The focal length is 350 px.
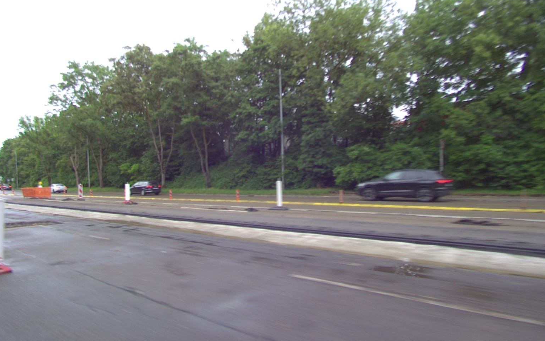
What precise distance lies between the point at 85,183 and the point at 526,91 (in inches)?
2249

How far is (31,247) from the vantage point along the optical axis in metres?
8.42

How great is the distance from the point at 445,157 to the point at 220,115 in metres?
20.3

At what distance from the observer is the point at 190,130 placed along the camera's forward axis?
114 feet

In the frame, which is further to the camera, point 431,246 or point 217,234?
point 217,234

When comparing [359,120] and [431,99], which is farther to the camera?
[359,120]

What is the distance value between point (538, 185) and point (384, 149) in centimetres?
944

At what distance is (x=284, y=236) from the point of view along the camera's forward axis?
960 centimetres

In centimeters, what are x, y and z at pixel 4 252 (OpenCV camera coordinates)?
(-619, 184, 773)

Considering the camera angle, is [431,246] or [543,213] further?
[543,213]

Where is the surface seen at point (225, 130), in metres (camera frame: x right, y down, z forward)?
(-6.03, -4.92, 44.60)

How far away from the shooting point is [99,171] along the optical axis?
4898 cm

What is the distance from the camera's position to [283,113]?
3016cm

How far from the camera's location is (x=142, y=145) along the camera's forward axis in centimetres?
5162

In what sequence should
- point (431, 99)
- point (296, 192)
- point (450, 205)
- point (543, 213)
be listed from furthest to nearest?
point (296, 192), point (431, 99), point (450, 205), point (543, 213)

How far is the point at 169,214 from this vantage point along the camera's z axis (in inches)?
611

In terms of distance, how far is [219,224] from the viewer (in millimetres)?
12103

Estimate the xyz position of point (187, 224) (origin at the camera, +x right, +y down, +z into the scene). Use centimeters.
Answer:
(-314, 192, 1285)

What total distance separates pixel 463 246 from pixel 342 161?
19226 mm

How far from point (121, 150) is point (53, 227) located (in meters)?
35.4

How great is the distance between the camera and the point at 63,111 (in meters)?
45.6

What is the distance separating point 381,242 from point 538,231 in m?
3.79

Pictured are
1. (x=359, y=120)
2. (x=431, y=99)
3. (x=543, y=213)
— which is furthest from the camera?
(x=359, y=120)
